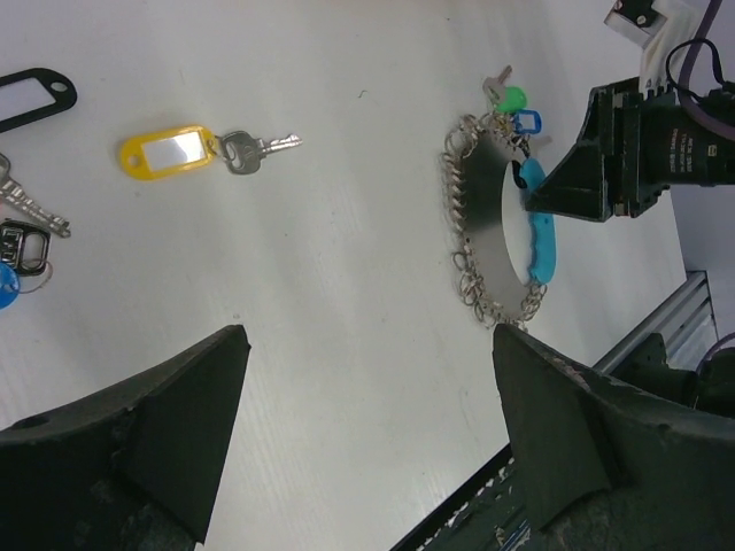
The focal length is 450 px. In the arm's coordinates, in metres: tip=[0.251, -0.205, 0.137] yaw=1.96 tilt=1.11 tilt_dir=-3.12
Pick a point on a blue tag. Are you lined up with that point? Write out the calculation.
Blue tag: pixel (542, 269)
Where the gripper would land, going straight down: (236, 330)
Gap right in the image ≈ 0.291 m
Gap up in the image ≈ 0.053 m
Image right, in the arm's axes = (cos(yaw), sin(yaw)) = (cos(1.96), sin(1.96)) = (-0.379, 0.925)
Image up, in the arm's axes = (-sin(yaw), cos(yaw)) = (-0.925, -0.379)
Move = gap right × image right + gap up × image up = 0.291 × (-0.379, 0.925) + 0.053 × (-0.925, -0.379) = (-0.159, 0.249) m
Goal = tip + move = (0.251, -0.205) + (-0.159, 0.249) = (0.092, 0.044) m
Distance to move = √((-0.159)² + 0.249²) = 0.295 m
Lined up (within 0.02 m)? 0.295 ≥ 0.02, so no
